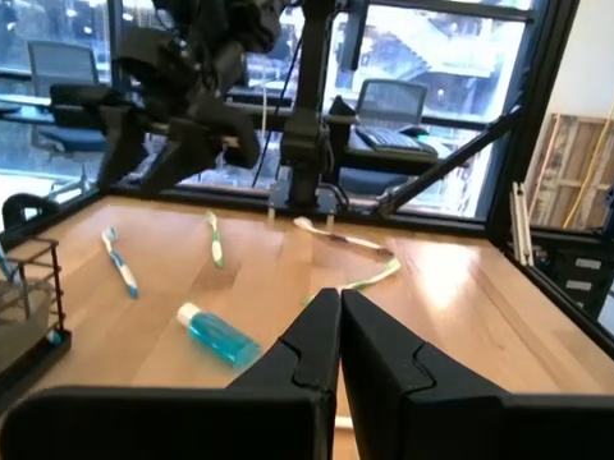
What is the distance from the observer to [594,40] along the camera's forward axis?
9.472ft

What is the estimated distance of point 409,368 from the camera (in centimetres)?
6.5

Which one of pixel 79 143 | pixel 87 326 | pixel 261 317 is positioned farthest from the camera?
pixel 79 143

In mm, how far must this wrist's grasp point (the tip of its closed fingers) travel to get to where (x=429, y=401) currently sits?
56

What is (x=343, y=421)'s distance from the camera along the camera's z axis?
315 mm

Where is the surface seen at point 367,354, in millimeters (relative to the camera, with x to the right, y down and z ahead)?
(11, 23, 76)

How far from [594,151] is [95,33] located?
3.930 meters

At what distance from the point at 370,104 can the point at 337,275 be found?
2636 mm

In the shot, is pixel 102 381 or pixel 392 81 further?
pixel 392 81

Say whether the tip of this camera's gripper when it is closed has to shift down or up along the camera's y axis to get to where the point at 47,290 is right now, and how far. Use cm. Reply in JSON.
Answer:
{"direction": "down", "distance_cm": 2.4}

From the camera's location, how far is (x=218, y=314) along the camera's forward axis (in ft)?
1.434

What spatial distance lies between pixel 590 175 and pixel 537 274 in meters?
3.177

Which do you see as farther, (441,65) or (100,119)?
(441,65)

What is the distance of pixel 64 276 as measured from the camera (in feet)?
1.550

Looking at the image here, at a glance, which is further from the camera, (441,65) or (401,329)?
(441,65)

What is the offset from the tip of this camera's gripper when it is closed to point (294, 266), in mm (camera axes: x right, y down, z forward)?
(-25, 30, 463)

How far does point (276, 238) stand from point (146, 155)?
288mm

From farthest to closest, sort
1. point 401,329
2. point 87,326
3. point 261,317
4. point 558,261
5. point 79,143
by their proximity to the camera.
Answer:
point 79,143 > point 558,261 > point 261,317 > point 87,326 > point 401,329

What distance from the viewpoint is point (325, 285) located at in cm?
53.0

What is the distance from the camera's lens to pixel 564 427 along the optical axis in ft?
0.117

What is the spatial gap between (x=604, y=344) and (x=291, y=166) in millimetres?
515

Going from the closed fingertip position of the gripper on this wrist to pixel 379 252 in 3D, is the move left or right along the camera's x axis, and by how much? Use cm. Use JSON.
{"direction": "right", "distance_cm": 10.5}

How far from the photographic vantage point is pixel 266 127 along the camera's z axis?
110.9cm

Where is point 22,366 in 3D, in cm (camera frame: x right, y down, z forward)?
(-21.9, 10.5, 30.9)

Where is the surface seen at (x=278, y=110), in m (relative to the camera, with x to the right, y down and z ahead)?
(-0.078, -0.322, 1.117)

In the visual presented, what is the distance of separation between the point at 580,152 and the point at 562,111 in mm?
367

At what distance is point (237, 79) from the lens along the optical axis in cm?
44.9
